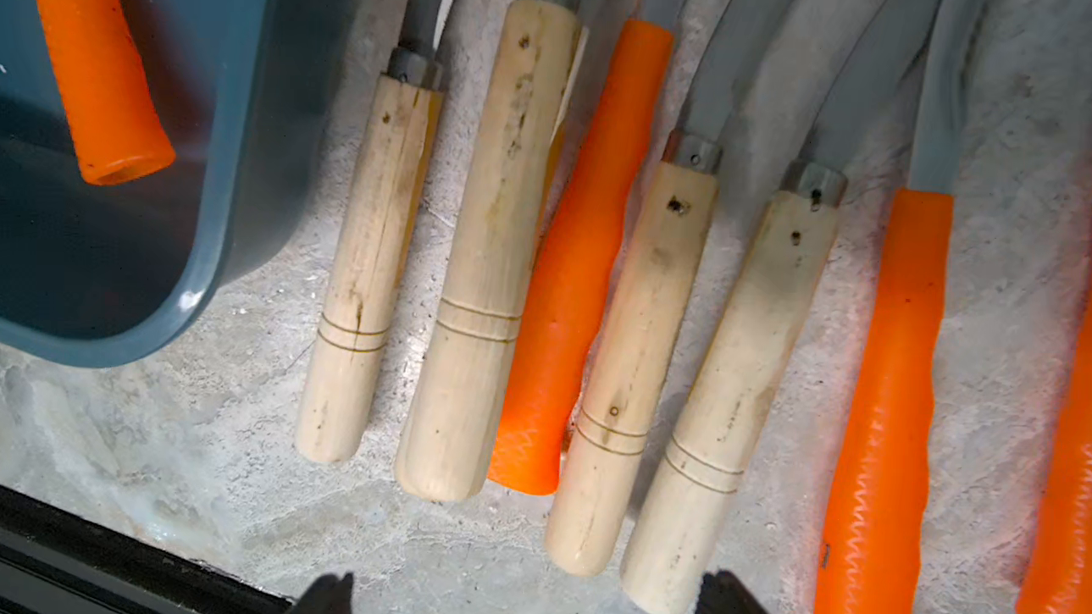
- How long is the pale wooden handle at column 727, row 406 in actual size? Roughly is fine. Reply in plain English.
- Around 5 inches long.
- How far does the camera sit from the orange tapered sickle handle at column 122, row 146? Roughly is fine. Reply in plain English.
- I'd say 7 inches.
- Tell me the distance from the camera to the bright orange sickle handle at column 1083, row 597. Roughly is fine. Reply in plain English.
- Looks like 6 inches.
